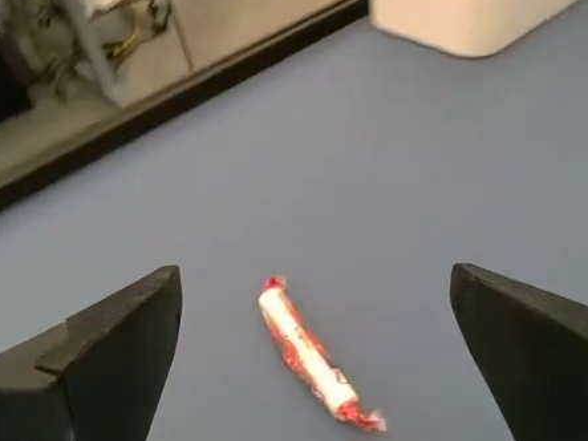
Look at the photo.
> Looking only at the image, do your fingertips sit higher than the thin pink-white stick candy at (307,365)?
yes
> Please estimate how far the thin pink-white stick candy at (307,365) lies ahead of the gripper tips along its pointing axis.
approximately 4.9 centimetres
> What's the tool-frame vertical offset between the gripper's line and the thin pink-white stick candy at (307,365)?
6.4 centimetres down
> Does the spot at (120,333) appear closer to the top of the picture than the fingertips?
no
